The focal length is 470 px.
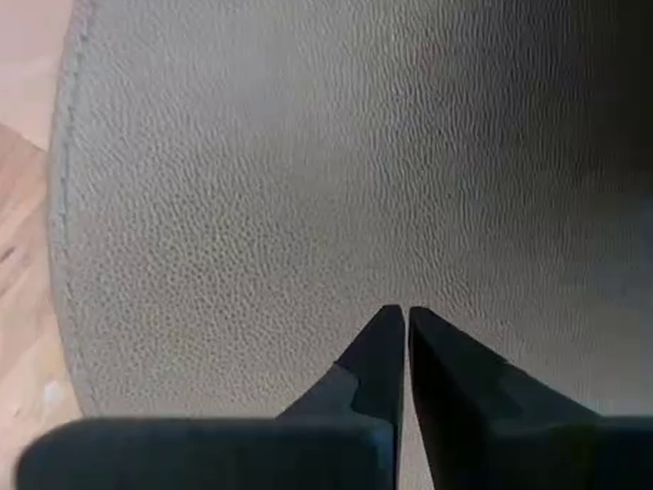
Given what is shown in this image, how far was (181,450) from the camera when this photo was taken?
35mm

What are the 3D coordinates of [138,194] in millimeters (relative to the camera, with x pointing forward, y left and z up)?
(118, 46, 12)

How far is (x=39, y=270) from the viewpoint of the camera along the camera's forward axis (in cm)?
11.6

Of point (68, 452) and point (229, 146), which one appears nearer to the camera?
point (68, 452)

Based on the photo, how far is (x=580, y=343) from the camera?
0.14 meters

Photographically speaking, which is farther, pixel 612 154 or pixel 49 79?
pixel 612 154

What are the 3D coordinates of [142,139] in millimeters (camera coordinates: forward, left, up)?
(117, 44, 26)

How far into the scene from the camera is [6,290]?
0.12 m

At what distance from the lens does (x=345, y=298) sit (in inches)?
5.18

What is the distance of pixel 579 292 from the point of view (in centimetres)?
13.8

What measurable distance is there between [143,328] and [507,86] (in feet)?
0.39

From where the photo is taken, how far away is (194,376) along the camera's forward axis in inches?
4.98

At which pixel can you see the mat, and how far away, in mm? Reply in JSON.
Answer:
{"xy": [267, 202], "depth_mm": 124}

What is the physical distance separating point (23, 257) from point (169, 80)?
2.12 inches

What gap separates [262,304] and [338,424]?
3.72 inches

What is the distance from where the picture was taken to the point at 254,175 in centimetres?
12.3

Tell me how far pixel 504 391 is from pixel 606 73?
115mm

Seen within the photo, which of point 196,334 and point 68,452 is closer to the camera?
point 68,452
